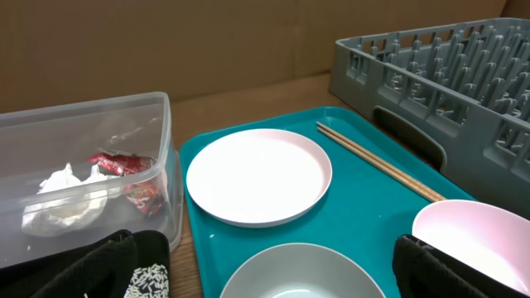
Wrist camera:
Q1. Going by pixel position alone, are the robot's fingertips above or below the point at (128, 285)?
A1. above

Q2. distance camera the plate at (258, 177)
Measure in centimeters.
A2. around 36.2 centimetres

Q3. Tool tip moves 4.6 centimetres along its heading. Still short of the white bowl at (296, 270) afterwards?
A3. yes

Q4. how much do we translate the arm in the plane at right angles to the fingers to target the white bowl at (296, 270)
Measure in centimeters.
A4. 2.7 centimetres right; 12.2 centimetres down

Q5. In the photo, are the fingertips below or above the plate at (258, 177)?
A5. below

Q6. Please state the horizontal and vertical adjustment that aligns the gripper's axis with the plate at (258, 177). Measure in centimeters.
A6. 0.9 centimetres left; 12.1 centimetres down

